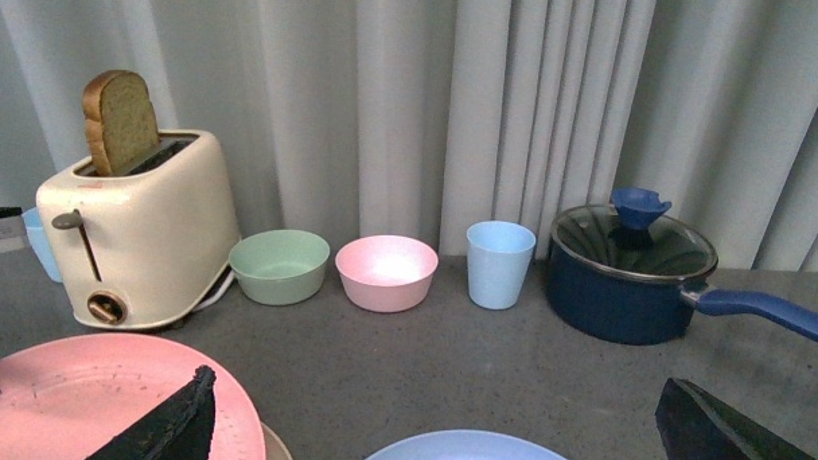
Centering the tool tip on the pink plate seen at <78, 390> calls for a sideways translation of 244 mm left.
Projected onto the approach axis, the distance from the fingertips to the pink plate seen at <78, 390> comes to 228 mm.
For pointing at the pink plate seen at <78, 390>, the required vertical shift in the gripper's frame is down.
